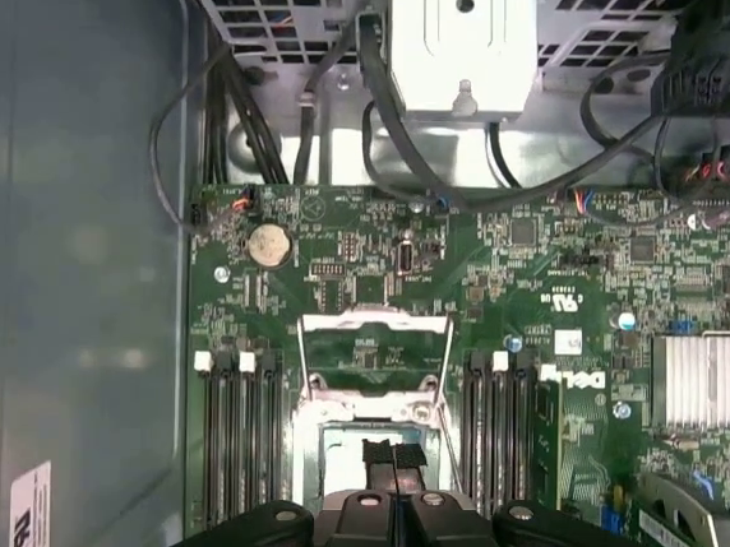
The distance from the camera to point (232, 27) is 21.9 cm.
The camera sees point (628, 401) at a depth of 24.5 cm.
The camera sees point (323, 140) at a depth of 26.4 cm.
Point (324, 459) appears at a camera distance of 24.0 cm.
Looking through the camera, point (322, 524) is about 10.9 cm away.
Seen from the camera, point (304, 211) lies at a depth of 24.9 cm.
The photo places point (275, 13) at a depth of 20.7 cm.
